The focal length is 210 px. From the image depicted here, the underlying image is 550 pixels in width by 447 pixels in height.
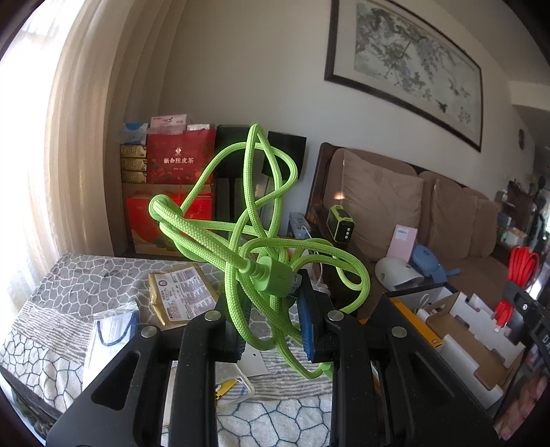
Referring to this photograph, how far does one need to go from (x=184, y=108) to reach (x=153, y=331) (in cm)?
121.9

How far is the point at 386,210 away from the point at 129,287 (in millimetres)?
1051

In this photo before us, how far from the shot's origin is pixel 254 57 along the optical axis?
916 mm

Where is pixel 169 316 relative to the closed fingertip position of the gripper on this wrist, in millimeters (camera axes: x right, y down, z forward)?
(-143, 97, 117)

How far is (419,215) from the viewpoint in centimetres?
100.6

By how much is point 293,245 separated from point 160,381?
0.298 feet

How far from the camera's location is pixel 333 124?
3.633 feet

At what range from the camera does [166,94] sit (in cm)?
92.8

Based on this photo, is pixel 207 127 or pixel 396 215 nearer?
pixel 207 127

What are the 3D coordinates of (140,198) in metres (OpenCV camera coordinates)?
(-0.469, -0.080, 0.644)

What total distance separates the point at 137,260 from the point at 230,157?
58.1cm

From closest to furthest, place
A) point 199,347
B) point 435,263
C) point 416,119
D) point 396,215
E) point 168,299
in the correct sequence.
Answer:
point 199,347 < point 168,299 < point 435,263 < point 396,215 < point 416,119

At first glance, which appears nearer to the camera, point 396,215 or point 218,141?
point 218,141

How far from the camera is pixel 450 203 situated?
1.049 meters

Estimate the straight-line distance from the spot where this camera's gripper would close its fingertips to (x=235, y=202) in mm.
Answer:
924

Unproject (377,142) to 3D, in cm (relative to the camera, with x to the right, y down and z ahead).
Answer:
(65.8, -49.6, 115.9)

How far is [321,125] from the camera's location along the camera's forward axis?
1.105m

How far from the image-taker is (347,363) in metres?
0.054

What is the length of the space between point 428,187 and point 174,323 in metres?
1.424

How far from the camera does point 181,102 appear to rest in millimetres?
967

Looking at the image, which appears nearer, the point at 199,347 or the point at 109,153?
the point at 199,347

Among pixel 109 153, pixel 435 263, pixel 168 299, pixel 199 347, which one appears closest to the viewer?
pixel 199 347

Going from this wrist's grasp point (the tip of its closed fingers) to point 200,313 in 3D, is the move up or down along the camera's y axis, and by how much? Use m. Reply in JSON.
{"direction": "down", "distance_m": 0.095}

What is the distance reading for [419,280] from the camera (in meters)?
0.677

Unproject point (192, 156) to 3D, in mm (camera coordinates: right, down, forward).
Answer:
(-300, -243, 728)

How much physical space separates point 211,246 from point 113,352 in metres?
0.275

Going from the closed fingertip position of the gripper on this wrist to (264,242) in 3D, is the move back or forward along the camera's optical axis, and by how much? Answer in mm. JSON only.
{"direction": "back", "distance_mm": 29}
